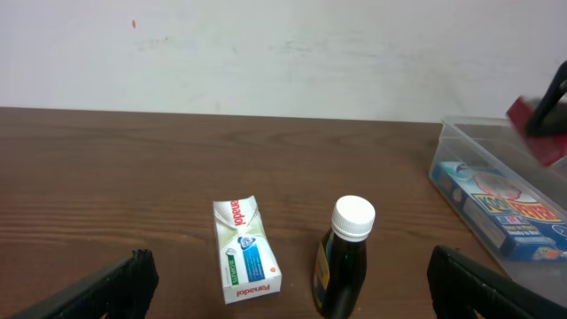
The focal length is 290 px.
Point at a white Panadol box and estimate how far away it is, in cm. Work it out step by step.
Pixel: (251, 275)
Edge pixels: (218, 253), (268, 245)
Size in pixels = √((268 − 218)² + (253 − 245)²) = 51 px
Actual size ≈ 4.7 cm
Distance from the camera = focal length × actual size / size in pixels = 290 × 4.7 / 51 = 26.7 cm
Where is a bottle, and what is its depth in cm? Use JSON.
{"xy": [339, 274], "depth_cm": 22.1}
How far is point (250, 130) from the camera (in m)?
0.56
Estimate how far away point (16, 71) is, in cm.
53.2
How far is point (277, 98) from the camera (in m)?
0.60
